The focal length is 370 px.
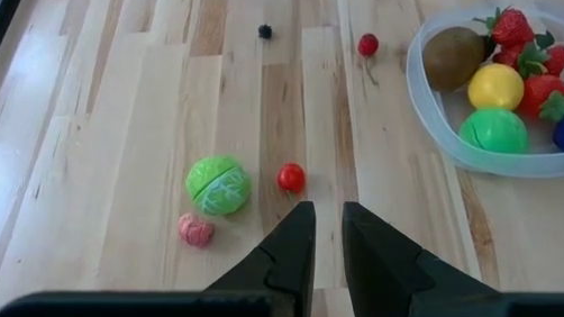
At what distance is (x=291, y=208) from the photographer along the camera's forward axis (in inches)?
12.04

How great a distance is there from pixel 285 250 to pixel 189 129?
29.8 centimetres

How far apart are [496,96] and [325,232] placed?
0.612 feet

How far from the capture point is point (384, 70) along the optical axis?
14.13 inches

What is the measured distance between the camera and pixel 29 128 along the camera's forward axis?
0.377 meters

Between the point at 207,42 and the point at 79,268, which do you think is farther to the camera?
the point at 207,42

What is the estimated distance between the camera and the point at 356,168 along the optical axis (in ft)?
1.032

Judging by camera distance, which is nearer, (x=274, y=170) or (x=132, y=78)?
(x=274, y=170)

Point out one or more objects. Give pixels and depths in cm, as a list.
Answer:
- green cabbage [216,186]: 28.2 cm
- red tomato [290,178]: 30.1 cm
- tiny dark bead [265,32]: 39.4 cm

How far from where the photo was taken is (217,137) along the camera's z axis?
346 millimetres

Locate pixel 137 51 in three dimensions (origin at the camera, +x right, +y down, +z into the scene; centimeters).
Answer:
(-15.9, -11.9, 40.9)

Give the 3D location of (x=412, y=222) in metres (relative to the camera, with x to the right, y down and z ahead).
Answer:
(0.106, 0.051, 0.288)

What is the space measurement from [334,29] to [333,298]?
0.896 feet

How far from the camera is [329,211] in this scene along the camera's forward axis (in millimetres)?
300

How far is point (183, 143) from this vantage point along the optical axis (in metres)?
0.347

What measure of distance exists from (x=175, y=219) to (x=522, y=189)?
29.1 cm

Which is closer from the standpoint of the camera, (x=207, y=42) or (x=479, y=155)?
(x=479, y=155)

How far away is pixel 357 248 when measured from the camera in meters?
0.087
